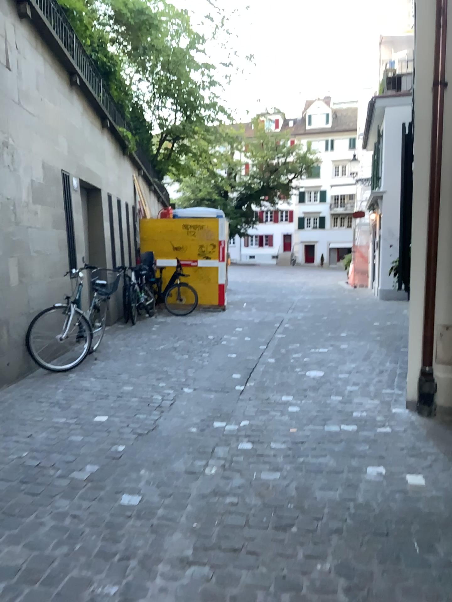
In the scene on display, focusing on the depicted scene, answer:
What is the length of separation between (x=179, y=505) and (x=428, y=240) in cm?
252

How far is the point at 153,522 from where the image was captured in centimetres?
237

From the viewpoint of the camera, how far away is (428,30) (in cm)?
373

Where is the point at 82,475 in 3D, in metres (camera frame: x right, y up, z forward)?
(-0.80, -1.02, 2.82)

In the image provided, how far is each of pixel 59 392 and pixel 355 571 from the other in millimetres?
3154

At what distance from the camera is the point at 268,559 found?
2.09m

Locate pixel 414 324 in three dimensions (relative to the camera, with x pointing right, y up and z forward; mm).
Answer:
(1435, -229, 3805)

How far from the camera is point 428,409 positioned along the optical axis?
12.5 feet

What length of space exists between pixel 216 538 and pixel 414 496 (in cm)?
108

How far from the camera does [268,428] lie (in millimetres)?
3699

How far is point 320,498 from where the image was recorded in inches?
102

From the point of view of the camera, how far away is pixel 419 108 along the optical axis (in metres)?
3.80

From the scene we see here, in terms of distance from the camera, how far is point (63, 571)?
197 centimetres

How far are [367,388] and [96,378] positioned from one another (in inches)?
103

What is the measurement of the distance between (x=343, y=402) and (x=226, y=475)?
1667 millimetres

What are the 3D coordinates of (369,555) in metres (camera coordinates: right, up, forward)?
(0.61, -1.10, 2.11)

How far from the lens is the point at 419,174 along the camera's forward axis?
12.4 feet

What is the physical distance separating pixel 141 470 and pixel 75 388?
1902mm
